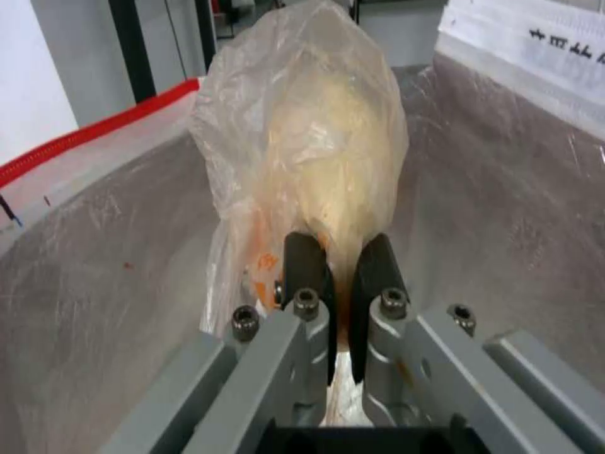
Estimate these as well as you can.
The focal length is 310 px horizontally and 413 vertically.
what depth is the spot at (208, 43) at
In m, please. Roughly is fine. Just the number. 1.21
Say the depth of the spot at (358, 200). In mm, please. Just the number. 109
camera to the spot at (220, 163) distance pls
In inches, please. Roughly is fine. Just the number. 5
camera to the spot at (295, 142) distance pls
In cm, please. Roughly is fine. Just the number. 11
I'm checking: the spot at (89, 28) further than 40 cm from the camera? Yes
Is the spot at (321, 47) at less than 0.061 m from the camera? No
